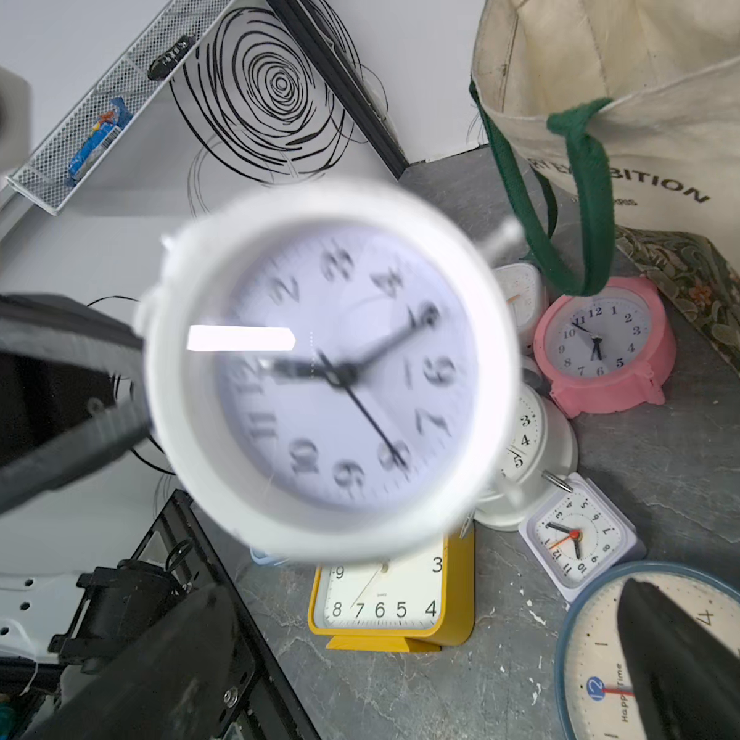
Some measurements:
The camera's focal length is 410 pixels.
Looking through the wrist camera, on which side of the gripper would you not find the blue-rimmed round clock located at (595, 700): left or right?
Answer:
left
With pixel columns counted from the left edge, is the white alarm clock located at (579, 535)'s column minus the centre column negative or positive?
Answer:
positive
